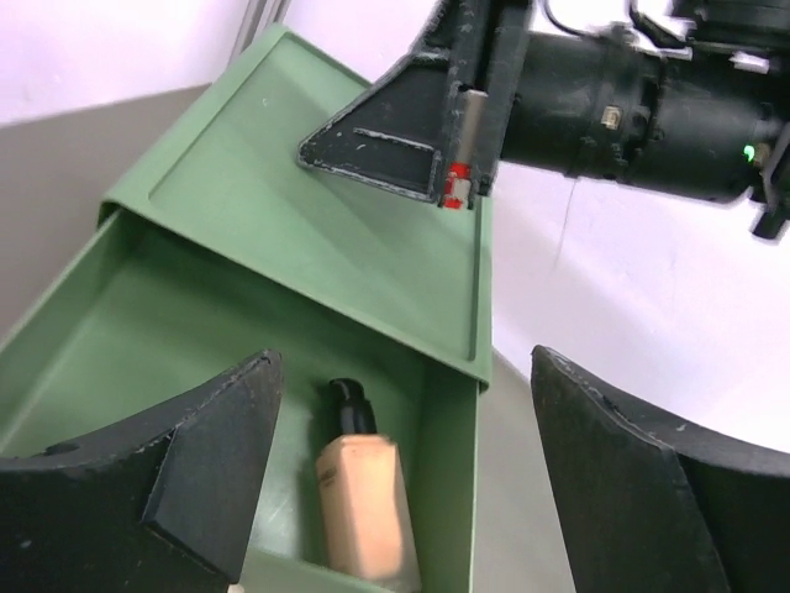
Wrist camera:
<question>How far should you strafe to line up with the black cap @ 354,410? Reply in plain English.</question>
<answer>My estimate is 1.0 inches to the left.</answer>
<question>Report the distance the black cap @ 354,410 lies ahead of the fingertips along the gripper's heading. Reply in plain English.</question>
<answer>1.2 inches ahead.</answer>
